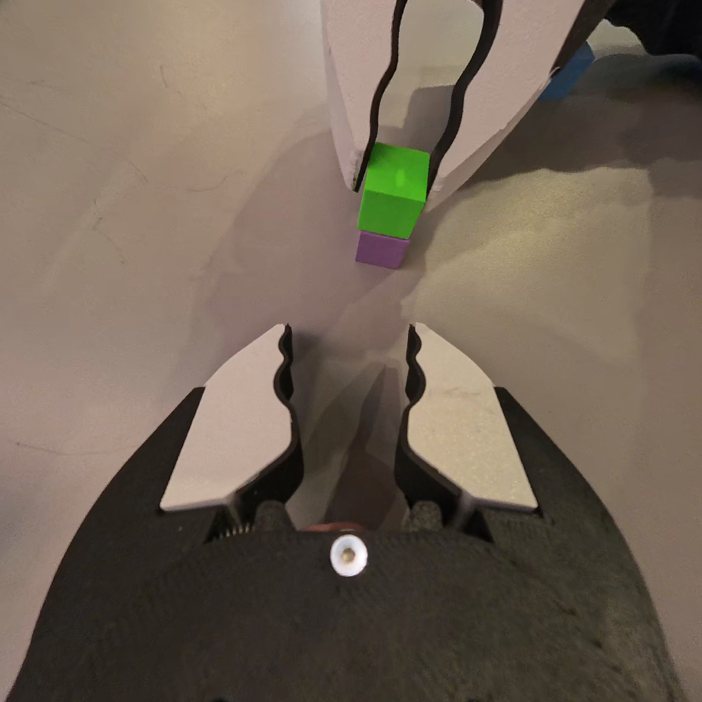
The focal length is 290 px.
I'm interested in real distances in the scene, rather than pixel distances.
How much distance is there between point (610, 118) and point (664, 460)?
0.244 meters

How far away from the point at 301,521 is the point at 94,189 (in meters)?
0.199

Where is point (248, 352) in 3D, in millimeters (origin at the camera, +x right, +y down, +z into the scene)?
(-37, 1, 105)

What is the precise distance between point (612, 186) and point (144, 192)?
299 mm

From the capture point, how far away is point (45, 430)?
0.127 m

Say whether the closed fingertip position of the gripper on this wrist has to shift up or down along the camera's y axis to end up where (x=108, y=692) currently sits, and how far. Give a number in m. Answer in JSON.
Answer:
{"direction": "down", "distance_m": 0.053}

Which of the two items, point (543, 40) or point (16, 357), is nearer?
point (543, 40)

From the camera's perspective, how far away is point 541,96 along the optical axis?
21.4 centimetres

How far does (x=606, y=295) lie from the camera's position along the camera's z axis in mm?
183

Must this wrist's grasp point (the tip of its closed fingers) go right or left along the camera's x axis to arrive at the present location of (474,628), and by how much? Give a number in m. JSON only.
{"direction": "right", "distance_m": 0.018}

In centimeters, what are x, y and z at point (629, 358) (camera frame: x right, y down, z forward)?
(16.4, 0.5, 17.4)

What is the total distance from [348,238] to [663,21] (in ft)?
0.872

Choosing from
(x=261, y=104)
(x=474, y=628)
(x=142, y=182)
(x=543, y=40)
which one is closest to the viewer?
(x=474, y=628)

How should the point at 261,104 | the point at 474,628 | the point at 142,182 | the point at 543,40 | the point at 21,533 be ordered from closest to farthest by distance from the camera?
the point at 474,628 → the point at 543,40 → the point at 21,533 → the point at 142,182 → the point at 261,104

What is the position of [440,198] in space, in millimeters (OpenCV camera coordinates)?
(38, -66, 127)

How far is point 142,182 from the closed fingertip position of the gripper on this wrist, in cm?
14.1

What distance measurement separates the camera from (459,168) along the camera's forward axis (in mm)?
114

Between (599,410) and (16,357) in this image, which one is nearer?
(16,357)

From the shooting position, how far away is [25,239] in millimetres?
145

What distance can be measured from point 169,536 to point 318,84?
25.2 centimetres

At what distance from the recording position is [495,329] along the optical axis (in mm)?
167

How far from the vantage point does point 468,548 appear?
50mm

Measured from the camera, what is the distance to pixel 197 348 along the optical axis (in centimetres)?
14.4

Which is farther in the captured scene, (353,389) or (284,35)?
(284,35)

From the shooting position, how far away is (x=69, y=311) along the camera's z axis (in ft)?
0.459

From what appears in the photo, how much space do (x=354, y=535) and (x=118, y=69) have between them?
0.274 m

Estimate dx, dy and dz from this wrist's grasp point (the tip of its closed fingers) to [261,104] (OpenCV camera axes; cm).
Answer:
(-5.6, -14.3, 4.1)
